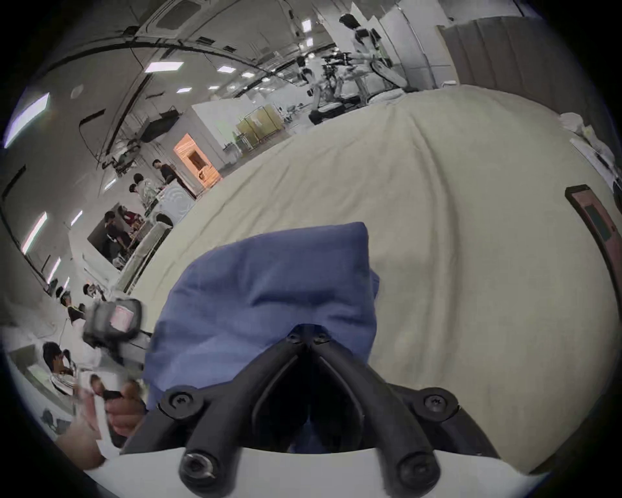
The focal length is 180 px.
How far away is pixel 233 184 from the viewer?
0.69 metres

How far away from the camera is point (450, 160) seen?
17.4 centimetres

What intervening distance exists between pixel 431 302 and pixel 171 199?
3.16 m

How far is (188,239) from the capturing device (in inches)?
19.68

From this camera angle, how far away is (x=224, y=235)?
1.114 feet

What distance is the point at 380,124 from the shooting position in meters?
0.38

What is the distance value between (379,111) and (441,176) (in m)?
0.54

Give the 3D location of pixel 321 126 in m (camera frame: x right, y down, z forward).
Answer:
(0.048, -0.559, 0.719)

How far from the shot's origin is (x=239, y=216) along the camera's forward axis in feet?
1.21

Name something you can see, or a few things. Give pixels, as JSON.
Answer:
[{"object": "shirt", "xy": [270, 296]}]

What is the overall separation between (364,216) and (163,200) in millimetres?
2995

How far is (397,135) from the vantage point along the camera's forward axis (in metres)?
0.29

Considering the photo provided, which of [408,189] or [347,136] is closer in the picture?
[408,189]

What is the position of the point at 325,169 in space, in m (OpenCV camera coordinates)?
(0.027, -0.148, 0.318)

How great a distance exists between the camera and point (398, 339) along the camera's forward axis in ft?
0.32

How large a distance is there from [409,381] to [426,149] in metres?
0.28

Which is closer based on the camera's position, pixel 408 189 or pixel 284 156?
pixel 408 189

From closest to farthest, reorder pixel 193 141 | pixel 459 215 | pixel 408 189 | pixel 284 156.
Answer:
pixel 459 215 → pixel 408 189 → pixel 284 156 → pixel 193 141
